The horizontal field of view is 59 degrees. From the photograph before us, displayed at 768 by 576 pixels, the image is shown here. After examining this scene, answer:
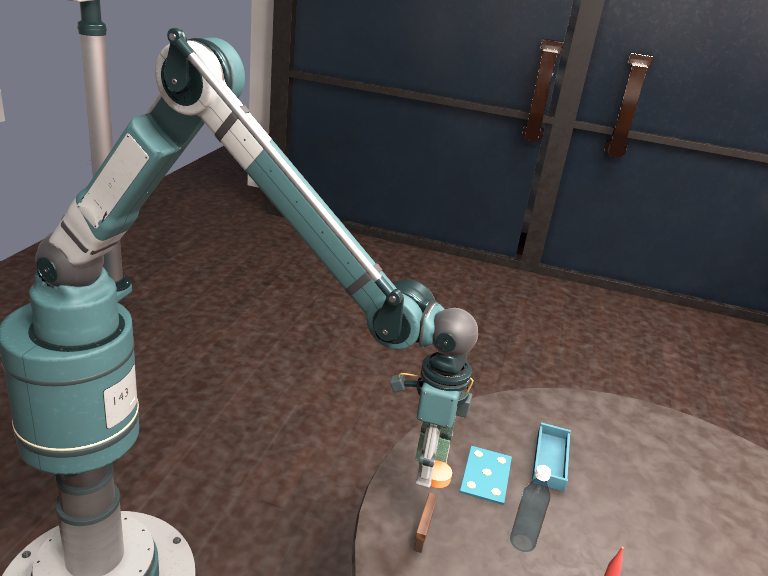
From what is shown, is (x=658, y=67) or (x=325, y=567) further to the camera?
(x=658, y=67)

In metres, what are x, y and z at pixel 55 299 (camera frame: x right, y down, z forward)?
(-0.721, 0.025, 1.503)

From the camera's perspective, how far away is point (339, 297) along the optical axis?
3.83 m

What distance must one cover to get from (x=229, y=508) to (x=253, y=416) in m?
0.51

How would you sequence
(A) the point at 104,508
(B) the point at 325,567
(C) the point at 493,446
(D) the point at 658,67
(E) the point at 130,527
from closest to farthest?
(C) the point at 493,446 < (A) the point at 104,508 < (E) the point at 130,527 < (B) the point at 325,567 < (D) the point at 658,67

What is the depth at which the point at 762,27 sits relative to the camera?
3.53 metres

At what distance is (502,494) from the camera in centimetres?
152.5

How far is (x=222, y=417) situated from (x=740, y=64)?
3181 millimetres

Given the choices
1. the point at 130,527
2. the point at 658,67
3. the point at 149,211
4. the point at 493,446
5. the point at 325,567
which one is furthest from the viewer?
the point at 149,211

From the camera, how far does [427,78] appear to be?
4106 millimetres

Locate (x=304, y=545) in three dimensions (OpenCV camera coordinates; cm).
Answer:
(-26.8, 86.7, 230.6)

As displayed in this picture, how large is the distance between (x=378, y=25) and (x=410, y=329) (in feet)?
10.85

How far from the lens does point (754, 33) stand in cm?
355.1

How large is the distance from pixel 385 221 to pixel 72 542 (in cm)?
307.6

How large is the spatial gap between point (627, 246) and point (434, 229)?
1.21 meters

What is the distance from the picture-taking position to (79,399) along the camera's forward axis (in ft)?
5.14

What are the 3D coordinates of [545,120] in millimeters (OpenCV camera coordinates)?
(939, -974, 3985)

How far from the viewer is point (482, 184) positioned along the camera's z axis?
4.29 m

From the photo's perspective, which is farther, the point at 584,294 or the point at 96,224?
the point at 584,294

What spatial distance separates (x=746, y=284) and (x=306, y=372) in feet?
8.97

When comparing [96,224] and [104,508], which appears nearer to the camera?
[96,224]

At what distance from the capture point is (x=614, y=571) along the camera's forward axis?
1.25 m

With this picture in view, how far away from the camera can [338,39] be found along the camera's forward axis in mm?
4152
